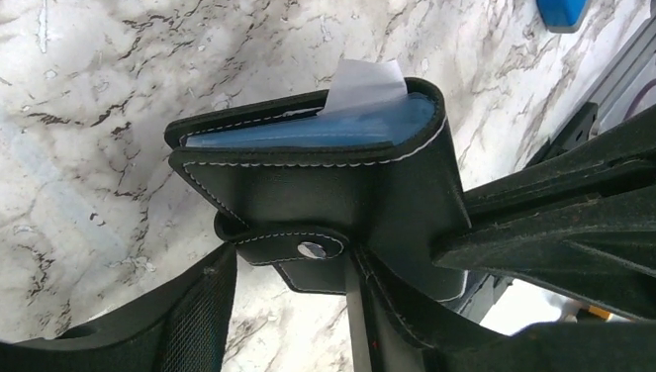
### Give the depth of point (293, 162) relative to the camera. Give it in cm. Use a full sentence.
Point (293, 162) appears at a camera distance of 9.9cm.

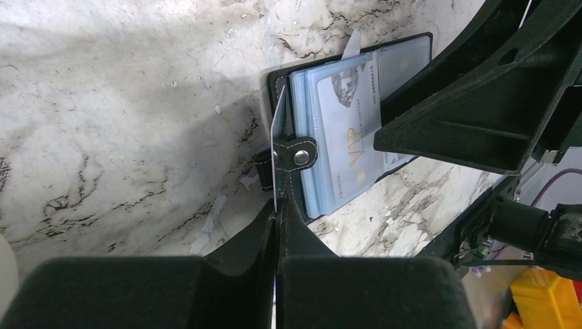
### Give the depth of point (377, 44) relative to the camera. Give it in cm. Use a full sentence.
Point (377, 44) appears at a camera distance of 20.4cm.

